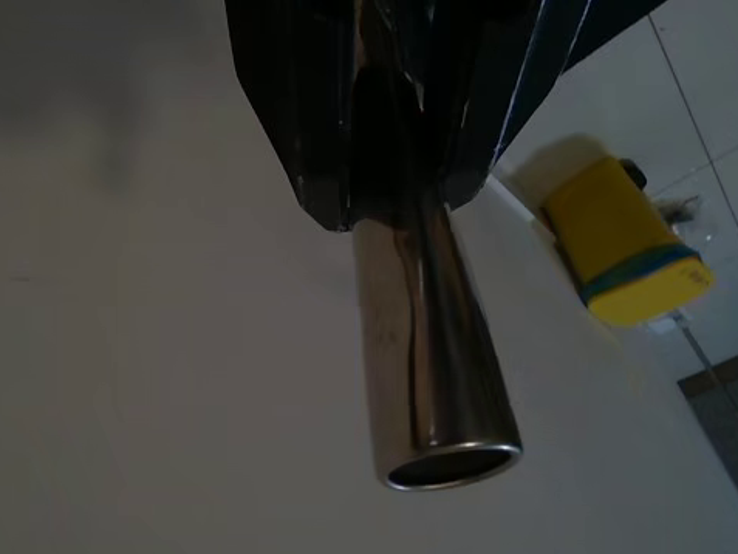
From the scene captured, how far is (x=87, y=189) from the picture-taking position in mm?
315

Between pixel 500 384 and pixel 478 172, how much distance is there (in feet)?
0.10

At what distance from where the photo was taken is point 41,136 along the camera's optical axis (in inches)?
12.13

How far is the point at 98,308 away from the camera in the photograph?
0.927 feet

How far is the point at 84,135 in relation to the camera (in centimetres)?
33.3

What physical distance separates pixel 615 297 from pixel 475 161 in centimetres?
120.1

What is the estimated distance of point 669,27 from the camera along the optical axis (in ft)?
3.44

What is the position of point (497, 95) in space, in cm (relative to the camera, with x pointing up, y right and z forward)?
(2.2, 1.6, 7.7)

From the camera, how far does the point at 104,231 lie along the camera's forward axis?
310 millimetres

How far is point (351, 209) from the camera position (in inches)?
3.54

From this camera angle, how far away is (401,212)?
0.09m

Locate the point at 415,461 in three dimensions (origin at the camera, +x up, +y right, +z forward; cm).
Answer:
(-2.3, 0.6, 7.7)

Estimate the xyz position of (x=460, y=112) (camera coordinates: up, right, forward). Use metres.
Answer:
(0.021, 0.012, 0.080)

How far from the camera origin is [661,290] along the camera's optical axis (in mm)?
1206
